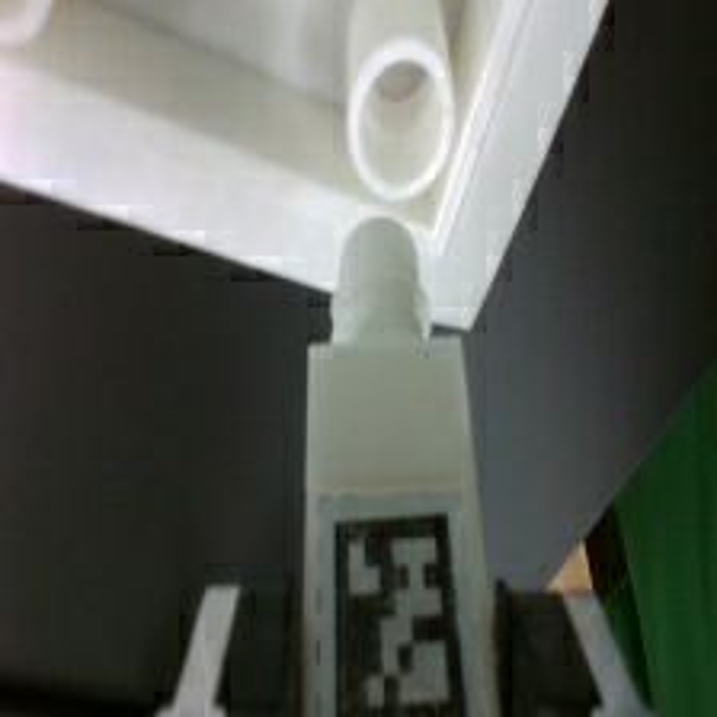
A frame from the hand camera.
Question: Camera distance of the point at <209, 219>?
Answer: 16.6 cm

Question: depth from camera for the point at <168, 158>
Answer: 15.6 cm

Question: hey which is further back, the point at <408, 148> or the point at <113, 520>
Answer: The point at <113, 520>

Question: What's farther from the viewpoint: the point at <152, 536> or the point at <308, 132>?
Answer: The point at <152, 536>

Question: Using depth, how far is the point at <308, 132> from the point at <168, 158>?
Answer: 4.4 cm

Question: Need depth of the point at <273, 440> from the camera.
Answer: 26.8 cm

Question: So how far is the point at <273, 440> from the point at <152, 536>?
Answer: 9.5 cm

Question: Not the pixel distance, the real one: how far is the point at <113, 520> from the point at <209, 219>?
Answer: 18.0 cm

